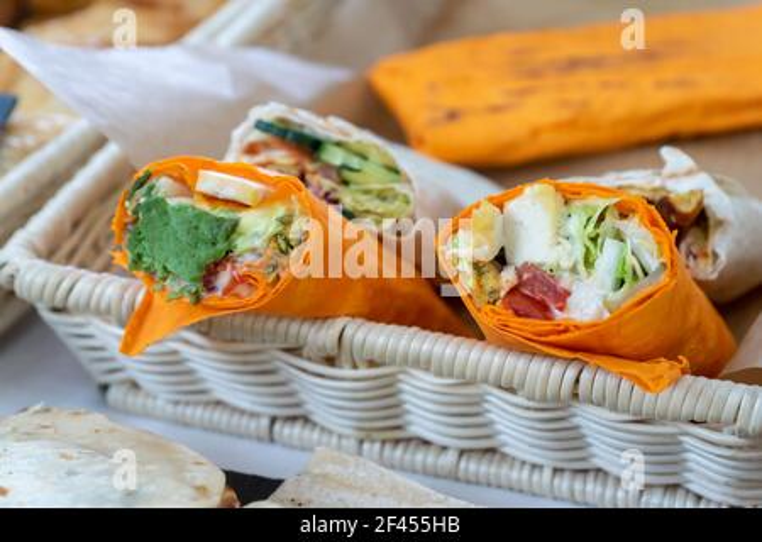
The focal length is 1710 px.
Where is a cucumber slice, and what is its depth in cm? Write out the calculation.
Pixel: (288, 134)
Edges: (254, 122), (320, 144)
Span in the image = sqrt((320 - 254)^2 + (144 - 122)^2) = 70 px
Physical span: about 2.4 cm
Distance = focal length * physical span / span in the image = 1710 * 2.4 / 70 = 58.6 cm
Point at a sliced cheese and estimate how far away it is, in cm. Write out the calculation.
Pixel: (534, 226)
Edges: (525, 261), (542, 185)
Span in the image = sqrt((542 - 525)^2 + (261 - 185)^2) = 78 px
Physical span: about 2.3 cm
Distance = focal length * physical span / span in the image = 1710 * 2.3 / 78 = 50.4 cm
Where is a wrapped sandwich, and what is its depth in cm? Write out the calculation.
Pixel: (256, 253)
Edges: (114, 226), (463, 324)
Span in the image = sqrt((463 - 114)^2 + (324 - 226)^2) = 362 px
Physical span: about 11.2 cm
Distance = focal length * physical span / span in the image = 1710 * 11.2 / 362 = 52.9 cm
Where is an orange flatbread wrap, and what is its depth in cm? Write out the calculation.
Pixel: (288, 287)
Edges: (115, 249), (464, 324)
Span in the image = sqrt((464 - 115)^2 + (324 - 249)^2) = 357 px
Physical span: about 11.2 cm
Distance = focal length * physical span / span in the image = 1710 * 11.2 / 357 = 53.6 cm
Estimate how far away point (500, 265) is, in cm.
51.2
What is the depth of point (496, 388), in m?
0.52
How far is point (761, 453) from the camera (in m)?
0.50
